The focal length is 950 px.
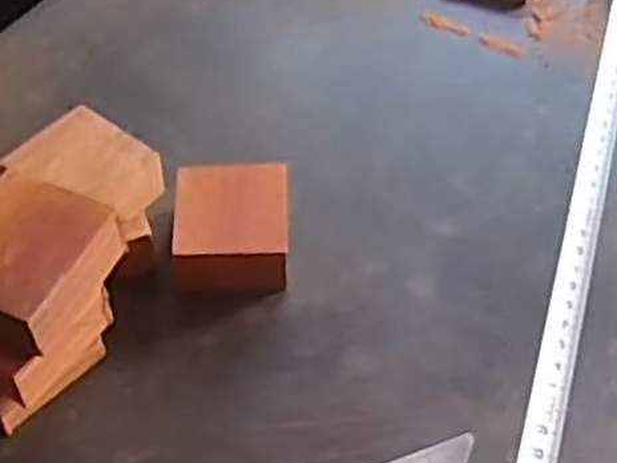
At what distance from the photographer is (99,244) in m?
0.387

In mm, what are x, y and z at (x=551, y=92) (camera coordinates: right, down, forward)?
(140, -80, 559)

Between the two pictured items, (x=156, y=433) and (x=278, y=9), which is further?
(x=278, y=9)

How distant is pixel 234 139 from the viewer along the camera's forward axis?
20.76 inches

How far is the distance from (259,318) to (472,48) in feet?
0.793

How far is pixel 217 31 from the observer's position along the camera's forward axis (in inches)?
23.27

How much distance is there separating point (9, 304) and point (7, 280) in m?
0.012

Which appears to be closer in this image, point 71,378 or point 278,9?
point 71,378

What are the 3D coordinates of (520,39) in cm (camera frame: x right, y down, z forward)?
(13.1, -11.9, 59.8)

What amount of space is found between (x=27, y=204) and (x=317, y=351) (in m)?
0.150

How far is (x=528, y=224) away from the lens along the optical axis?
0.493 metres

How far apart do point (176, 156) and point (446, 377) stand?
191 millimetres

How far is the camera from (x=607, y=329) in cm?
45.7

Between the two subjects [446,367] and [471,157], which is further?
[471,157]

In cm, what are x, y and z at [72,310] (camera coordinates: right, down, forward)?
(-9.7, 3.2, 38.6)

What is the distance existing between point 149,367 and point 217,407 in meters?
0.039

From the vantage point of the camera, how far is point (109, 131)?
0.458 meters

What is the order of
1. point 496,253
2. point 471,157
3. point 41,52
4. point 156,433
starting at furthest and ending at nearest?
point 41,52, point 471,157, point 496,253, point 156,433

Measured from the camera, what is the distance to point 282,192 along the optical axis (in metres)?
0.476

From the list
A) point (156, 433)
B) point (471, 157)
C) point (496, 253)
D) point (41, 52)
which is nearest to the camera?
point (156, 433)

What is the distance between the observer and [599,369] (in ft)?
1.455

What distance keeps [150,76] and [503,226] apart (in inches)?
8.89

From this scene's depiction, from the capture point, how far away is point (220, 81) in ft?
1.842
